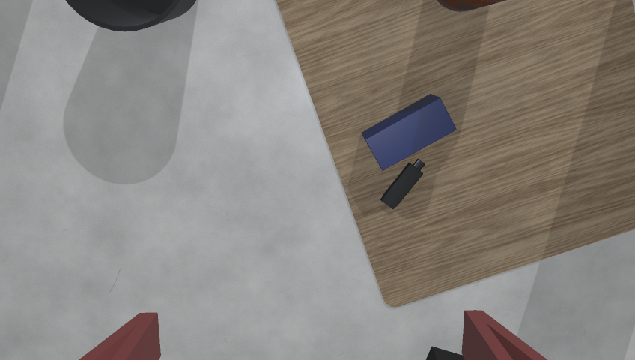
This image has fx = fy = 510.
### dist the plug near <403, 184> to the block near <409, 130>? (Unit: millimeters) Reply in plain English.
As the crow flies, the plug near <403, 184> to the block near <409, 130> is 57 mm.

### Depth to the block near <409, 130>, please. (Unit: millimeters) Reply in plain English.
From the lens, the block near <409, 130> is about 386 mm away.

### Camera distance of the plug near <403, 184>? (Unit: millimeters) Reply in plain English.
Judging by eye, the plug near <403, 184> is 426 mm from the camera.

